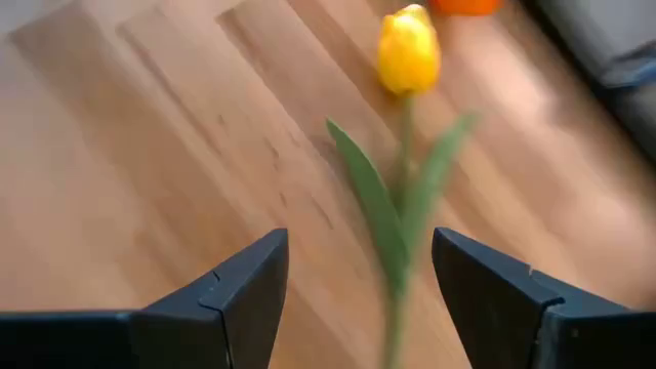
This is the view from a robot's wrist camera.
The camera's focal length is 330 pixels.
Prompt: to avoid bumping into the loose yellow tulip at pixel column 407, row 50, should the gripper go left or right?
Response: left

Prompt: To get the dark frame rail at pixel column 587, row 70 to the horizontal middle of the wrist-camera image, which way does it need to be moved sideways?
Response: left

Prompt: Would the fingertips overshoot the level of the dark frame rail at pixel column 587, row 70 were the gripper moved 30 cm forward along its axis? (Y/N)
Response: Y

